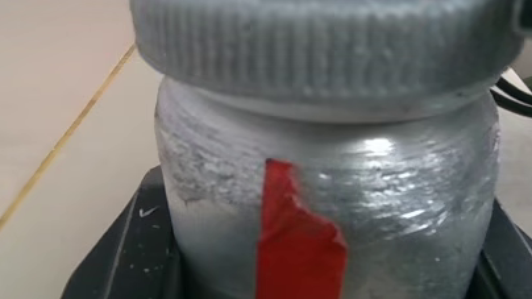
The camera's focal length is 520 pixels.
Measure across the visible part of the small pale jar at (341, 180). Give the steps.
Physical size ≈ 4.0 cm
Endpoints: (165, 186), (496, 176)
Size in pixels = √((496 − 165)² + (186 − 176)²) = 331 px
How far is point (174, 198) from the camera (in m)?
0.064
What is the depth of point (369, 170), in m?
0.053
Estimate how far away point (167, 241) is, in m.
0.067
